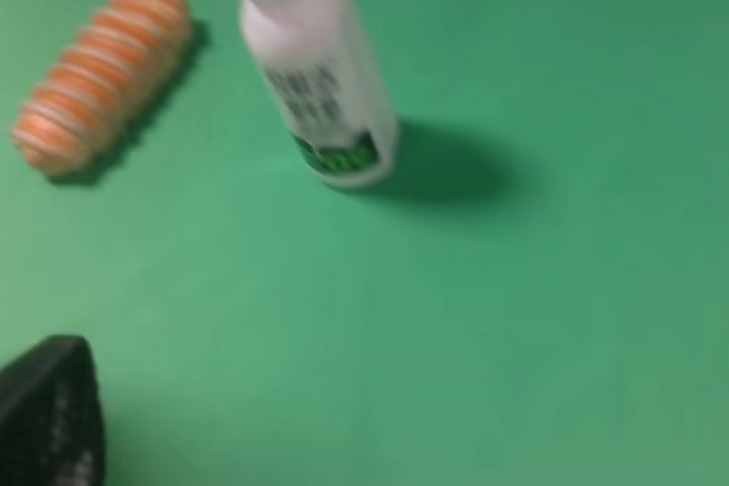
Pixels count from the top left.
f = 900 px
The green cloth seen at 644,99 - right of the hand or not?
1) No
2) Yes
2) Yes

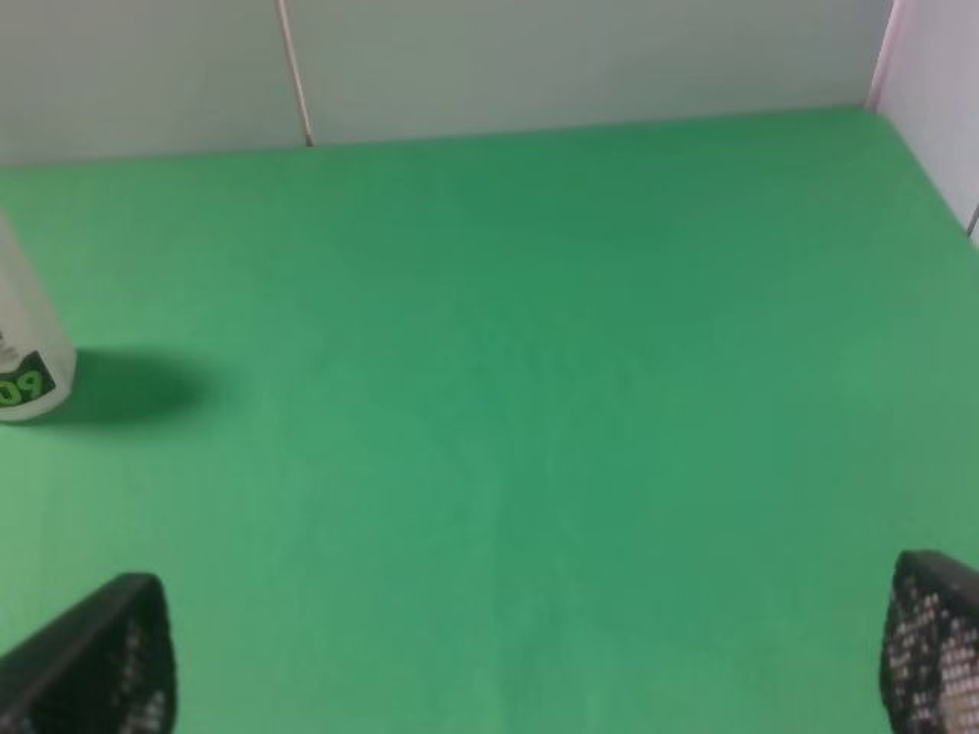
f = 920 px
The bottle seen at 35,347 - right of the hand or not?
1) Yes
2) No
2) No

